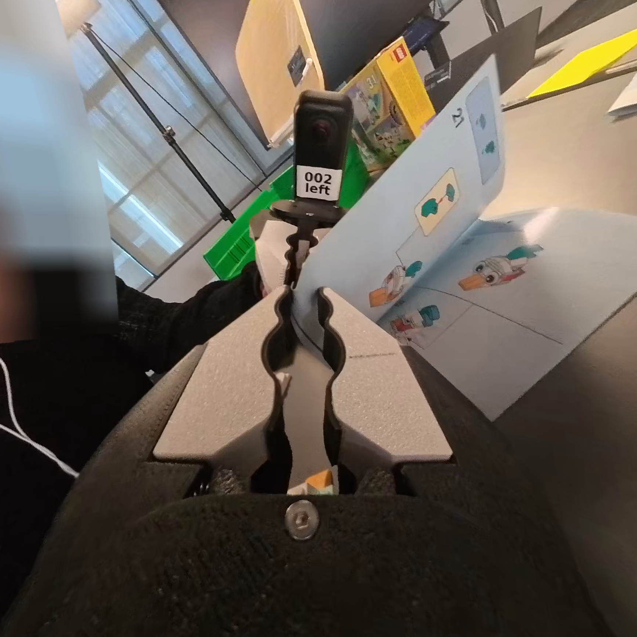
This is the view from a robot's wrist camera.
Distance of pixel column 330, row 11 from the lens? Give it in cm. 134.9cm.
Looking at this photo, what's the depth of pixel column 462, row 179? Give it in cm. 16.9cm.
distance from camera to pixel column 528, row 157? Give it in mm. 269mm.
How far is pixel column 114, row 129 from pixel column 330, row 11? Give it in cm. 214.9cm.
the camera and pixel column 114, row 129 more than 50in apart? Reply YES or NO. YES.
